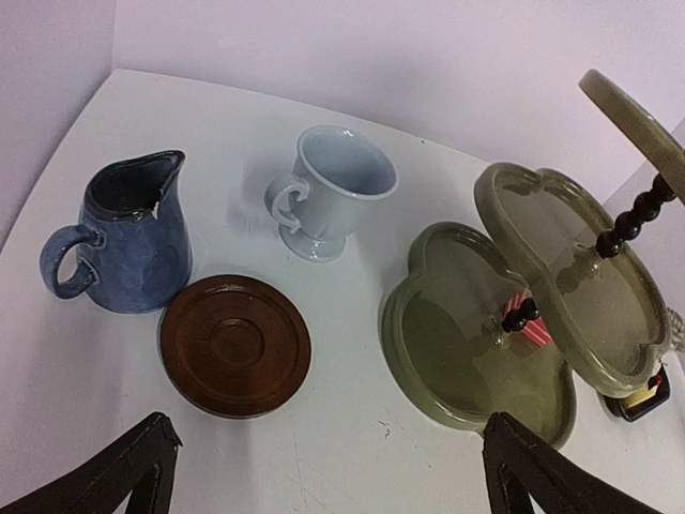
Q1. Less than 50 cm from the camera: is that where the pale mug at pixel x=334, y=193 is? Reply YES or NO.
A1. YES

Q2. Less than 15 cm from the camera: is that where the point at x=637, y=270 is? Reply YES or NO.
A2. NO

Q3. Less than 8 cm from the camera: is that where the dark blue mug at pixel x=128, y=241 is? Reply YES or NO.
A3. NO

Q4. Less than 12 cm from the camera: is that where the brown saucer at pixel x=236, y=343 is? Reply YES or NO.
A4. NO

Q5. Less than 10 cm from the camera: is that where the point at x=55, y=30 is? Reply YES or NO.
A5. NO

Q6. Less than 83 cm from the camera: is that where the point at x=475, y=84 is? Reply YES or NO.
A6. YES

